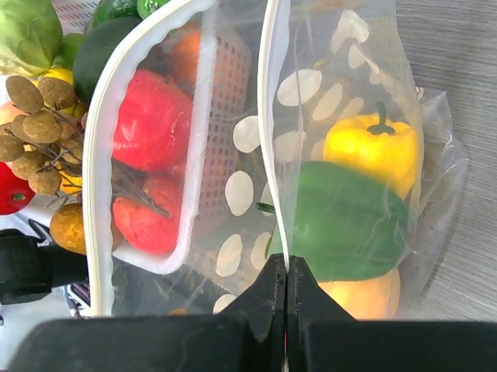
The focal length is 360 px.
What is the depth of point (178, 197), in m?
0.301
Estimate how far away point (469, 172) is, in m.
0.289
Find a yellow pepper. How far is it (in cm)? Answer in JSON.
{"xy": [378, 147], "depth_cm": 24.6}
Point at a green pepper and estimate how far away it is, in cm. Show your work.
Location: (350, 219)
Opposite edges: (344, 279), (357, 172)
Apparent size = sqrt((357 - 344)^2 + (279 - 172)^2) = 108 px
Real size ≈ 7.2 cm
Depth = focal length * real size / apparent size = 360 * 7.2 / 108 = 24.0 cm
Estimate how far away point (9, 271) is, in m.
0.430
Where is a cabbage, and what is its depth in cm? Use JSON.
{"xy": [31, 32], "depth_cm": 35.5}
